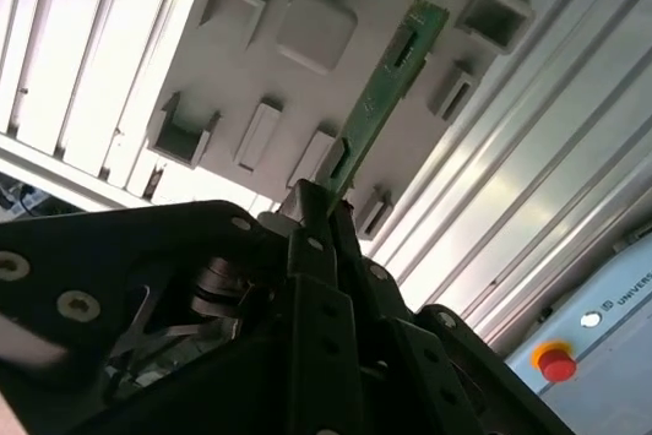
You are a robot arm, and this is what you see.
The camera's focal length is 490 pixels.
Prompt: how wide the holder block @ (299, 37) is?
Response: 3.0 centimetres

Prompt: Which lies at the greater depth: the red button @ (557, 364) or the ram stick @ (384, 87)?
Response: The red button

